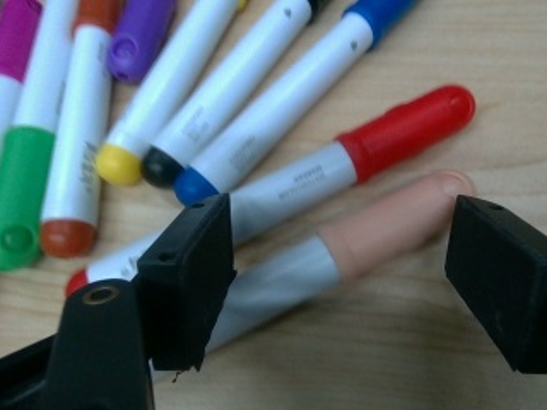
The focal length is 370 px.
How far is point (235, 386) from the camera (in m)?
0.102
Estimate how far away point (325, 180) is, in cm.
11.1
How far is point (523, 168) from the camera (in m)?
0.122
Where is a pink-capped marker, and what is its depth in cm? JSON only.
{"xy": [370, 234], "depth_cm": 10.9}
